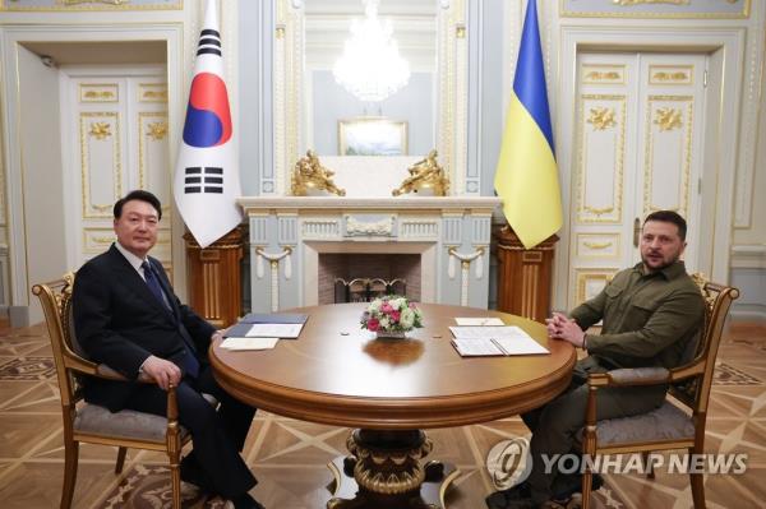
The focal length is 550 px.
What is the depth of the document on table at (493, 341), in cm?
180.0
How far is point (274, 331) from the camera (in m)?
1.902
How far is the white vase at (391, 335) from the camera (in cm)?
184.5
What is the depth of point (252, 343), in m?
1.758
